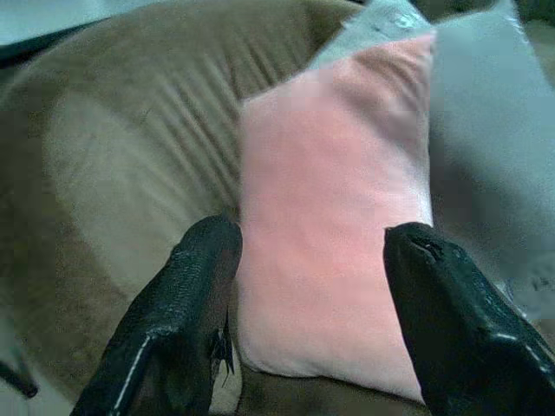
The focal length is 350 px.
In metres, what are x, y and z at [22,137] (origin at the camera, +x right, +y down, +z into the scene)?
(-0.289, -0.077, 0.392)

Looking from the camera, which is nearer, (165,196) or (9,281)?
(9,281)

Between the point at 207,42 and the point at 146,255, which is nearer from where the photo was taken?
the point at 146,255

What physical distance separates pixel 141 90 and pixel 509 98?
0.490 meters

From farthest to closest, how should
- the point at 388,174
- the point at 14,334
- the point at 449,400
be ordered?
the point at 388,174 > the point at 14,334 > the point at 449,400

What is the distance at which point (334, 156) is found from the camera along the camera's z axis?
0.415 meters

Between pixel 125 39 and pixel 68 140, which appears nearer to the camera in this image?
pixel 68 140

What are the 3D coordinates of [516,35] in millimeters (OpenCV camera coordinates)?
(307, -224, 466)

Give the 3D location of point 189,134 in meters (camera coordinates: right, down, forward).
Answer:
(-0.146, -0.114, 0.559)

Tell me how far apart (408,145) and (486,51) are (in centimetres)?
17.7

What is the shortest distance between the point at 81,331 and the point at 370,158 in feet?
1.109

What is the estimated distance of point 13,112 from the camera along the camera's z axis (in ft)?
1.359

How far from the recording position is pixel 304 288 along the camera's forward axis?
16.36 inches

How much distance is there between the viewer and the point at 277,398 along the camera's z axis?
45.7 centimetres

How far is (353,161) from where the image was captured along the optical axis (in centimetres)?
40.9

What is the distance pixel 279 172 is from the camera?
444mm

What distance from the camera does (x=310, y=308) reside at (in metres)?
0.412

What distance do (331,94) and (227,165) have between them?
259 mm

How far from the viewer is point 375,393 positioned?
0.448 m

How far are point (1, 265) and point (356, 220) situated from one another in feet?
1.157

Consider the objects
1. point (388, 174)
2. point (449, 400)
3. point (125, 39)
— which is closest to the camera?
point (449, 400)

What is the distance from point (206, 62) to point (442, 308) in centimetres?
60.7

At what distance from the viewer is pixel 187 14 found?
597 mm
